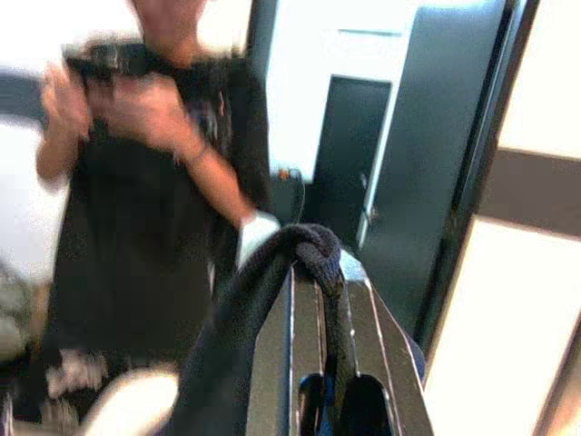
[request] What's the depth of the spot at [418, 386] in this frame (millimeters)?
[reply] Around 60 mm
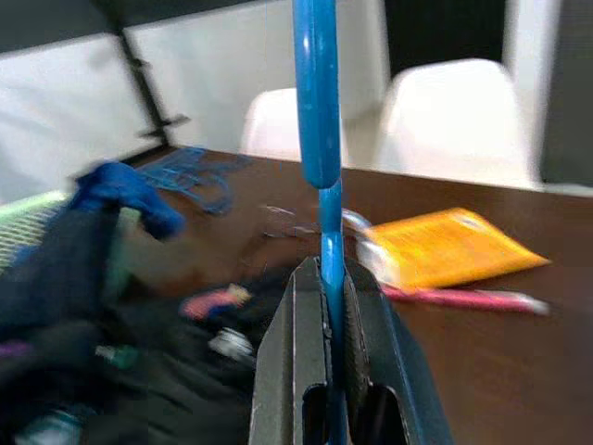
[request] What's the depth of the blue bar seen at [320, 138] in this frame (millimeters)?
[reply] Around 82 mm
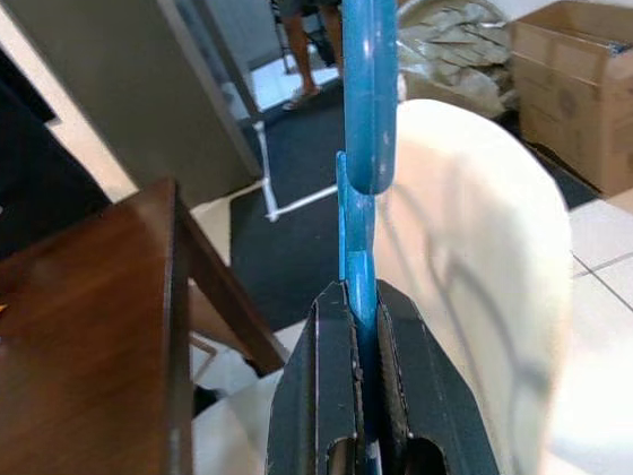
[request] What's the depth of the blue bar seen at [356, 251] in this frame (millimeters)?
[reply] Around 90 mm
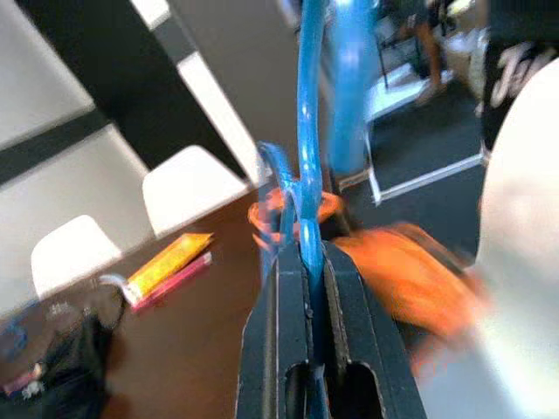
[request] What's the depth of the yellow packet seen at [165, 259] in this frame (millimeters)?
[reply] Around 582 mm
